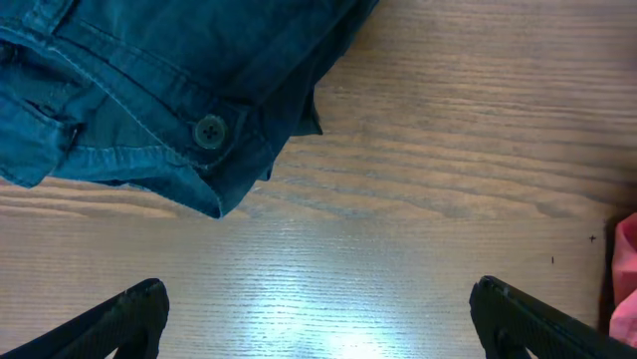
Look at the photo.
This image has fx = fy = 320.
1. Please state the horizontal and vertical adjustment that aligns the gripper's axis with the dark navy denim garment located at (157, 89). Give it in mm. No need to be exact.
76 to the left; 44 up
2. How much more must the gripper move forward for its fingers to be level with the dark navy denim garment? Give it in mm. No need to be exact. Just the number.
84
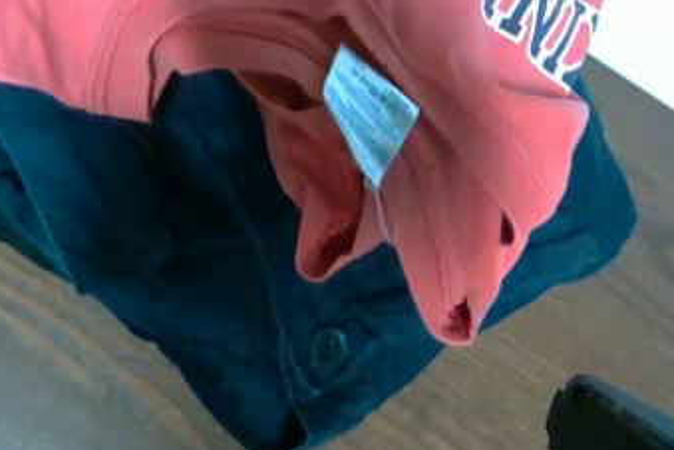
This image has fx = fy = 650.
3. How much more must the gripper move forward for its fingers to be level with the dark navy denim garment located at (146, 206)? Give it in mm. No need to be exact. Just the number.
136
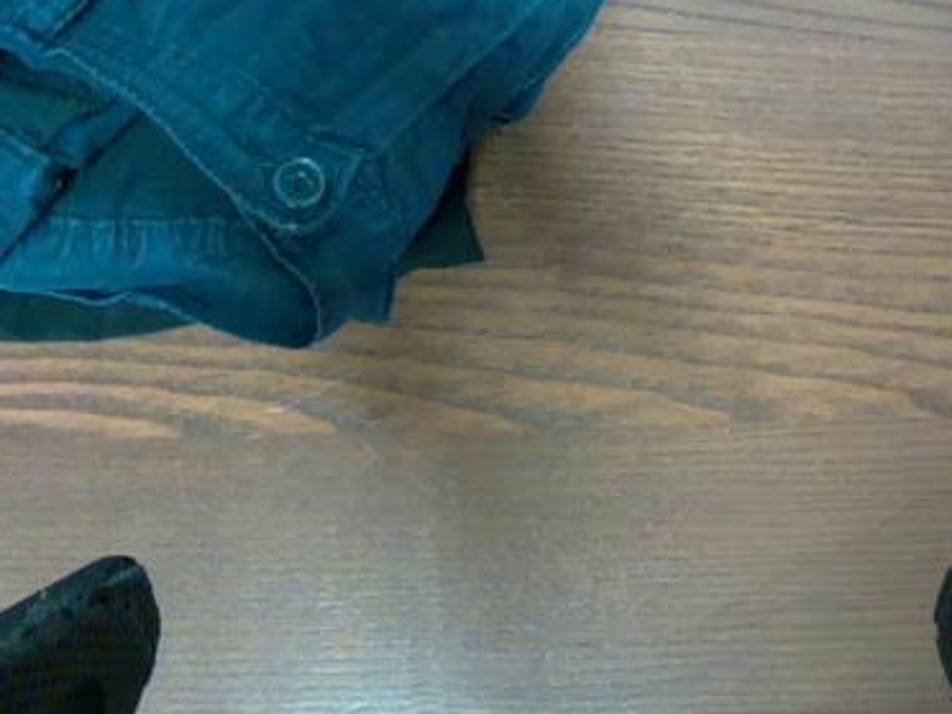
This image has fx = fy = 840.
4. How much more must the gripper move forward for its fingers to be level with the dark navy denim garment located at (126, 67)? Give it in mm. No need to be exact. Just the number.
175
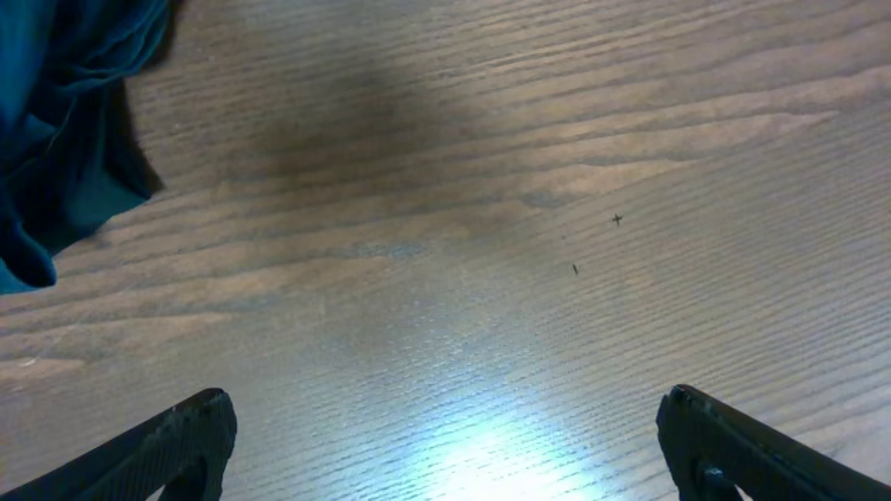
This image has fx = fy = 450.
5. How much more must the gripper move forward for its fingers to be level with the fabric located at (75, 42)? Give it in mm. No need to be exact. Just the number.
126
